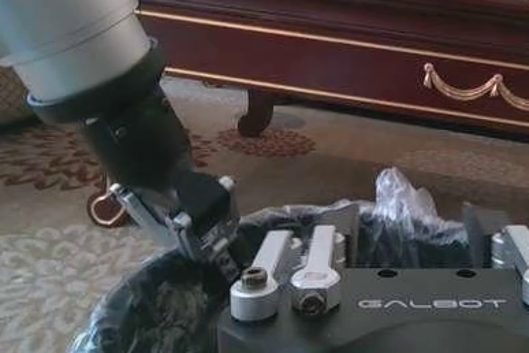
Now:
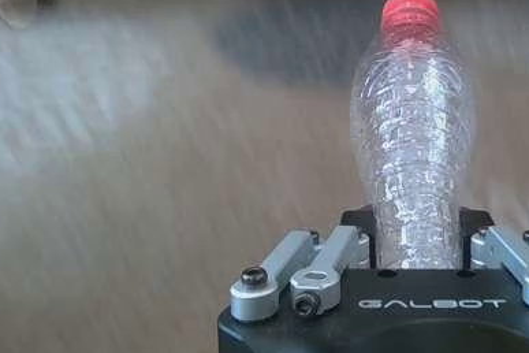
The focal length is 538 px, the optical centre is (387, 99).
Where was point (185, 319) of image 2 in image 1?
out of view
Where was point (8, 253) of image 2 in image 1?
out of view
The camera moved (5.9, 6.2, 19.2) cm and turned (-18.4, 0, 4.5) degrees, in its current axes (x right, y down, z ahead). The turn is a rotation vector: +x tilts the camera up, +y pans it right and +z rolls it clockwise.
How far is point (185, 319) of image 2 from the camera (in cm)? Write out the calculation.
Match in image 1: out of view, so can't triangulate
Depth ≈ 38.7 cm
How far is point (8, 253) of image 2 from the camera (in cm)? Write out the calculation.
Match in image 1: out of view, so can't triangulate
Depth ≈ 42.9 cm
